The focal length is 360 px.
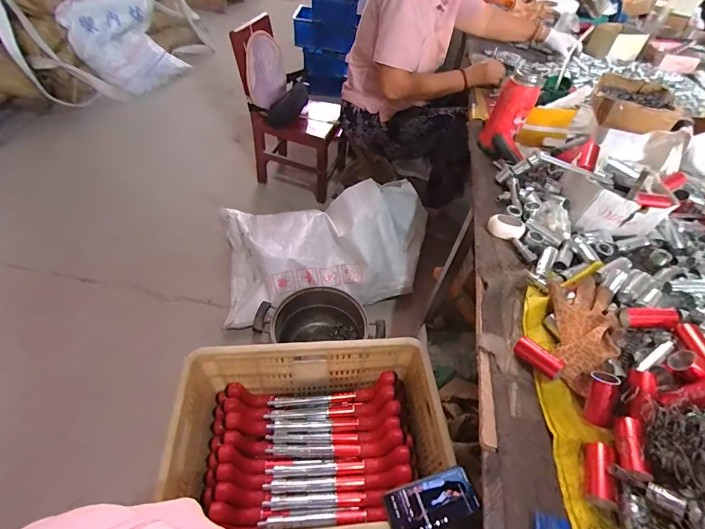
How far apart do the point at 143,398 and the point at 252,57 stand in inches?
51.88

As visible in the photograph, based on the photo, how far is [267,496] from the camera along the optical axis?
0.781m

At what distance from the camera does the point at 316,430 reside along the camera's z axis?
0.892 meters

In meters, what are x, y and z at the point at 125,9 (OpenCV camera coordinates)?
(-1.353, -1.519, 2.141)

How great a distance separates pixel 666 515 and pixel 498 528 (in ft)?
0.565

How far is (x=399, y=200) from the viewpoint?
1.430 metres

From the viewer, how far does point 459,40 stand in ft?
5.920

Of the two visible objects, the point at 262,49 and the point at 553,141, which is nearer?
the point at 553,141

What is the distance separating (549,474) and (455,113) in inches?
43.89

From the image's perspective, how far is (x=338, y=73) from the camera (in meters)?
2.310

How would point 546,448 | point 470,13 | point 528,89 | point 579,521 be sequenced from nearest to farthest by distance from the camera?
point 579,521 < point 546,448 < point 528,89 < point 470,13

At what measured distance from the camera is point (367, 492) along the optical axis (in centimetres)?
79.4

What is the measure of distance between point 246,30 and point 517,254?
1.248 m

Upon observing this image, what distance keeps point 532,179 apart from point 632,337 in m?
0.364

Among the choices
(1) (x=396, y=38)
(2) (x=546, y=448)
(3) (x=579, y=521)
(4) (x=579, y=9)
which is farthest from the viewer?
(4) (x=579, y=9)

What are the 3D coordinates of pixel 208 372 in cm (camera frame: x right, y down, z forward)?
(-33.1, 24.7, 82.3)

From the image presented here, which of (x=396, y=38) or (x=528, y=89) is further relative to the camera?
(x=396, y=38)

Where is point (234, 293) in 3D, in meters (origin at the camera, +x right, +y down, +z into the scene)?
(-0.397, 0.099, 1.210)

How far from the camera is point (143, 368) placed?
1383 mm

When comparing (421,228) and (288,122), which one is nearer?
(421,228)

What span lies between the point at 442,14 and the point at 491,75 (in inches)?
10.92

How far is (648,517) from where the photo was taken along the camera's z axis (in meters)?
0.375

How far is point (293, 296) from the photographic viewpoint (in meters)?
1.059
